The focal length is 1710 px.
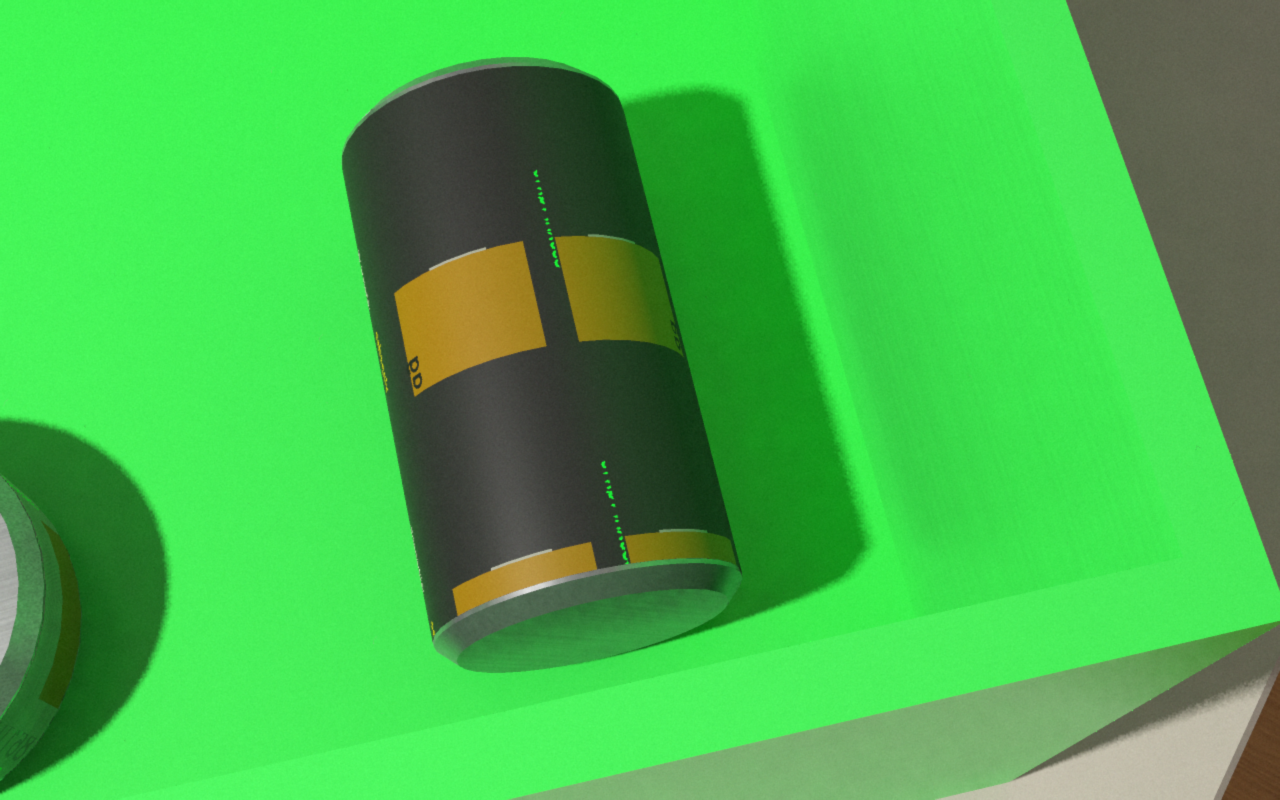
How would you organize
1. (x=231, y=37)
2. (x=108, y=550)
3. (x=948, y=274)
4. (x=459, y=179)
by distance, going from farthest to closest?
(x=231, y=37) > (x=108, y=550) > (x=459, y=179) > (x=948, y=274)

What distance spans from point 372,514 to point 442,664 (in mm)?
39

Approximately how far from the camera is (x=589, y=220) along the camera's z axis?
0.357 m

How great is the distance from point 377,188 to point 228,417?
7.6 cm

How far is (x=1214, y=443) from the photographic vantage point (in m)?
0.230

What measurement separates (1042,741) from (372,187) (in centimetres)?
17.9

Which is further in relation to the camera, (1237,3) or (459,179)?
(1237,3)

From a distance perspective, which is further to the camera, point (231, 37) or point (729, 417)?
point (231, 37)

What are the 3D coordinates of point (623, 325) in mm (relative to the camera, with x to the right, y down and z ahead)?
(-3, -15, 350)

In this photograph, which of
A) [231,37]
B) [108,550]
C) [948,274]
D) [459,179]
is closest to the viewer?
[948,274]

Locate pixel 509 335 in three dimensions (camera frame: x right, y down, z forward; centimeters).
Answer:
(-2.6, -1.3, 34.3)

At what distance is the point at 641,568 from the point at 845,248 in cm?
9.7

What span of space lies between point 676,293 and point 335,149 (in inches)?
3.71

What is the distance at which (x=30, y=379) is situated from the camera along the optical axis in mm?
409

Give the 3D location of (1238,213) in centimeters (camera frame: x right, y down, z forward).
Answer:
(15.1, -4.7, 43.0)

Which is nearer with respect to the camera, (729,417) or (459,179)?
(459,179)

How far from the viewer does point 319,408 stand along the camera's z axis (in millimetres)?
407

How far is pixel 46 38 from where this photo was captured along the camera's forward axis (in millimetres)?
440

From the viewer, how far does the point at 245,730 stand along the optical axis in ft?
1.250

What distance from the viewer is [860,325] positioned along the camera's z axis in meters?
0.384

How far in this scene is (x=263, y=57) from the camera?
0.439m

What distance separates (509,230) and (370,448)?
0.261 feet

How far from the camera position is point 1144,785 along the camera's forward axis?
0.382 metres
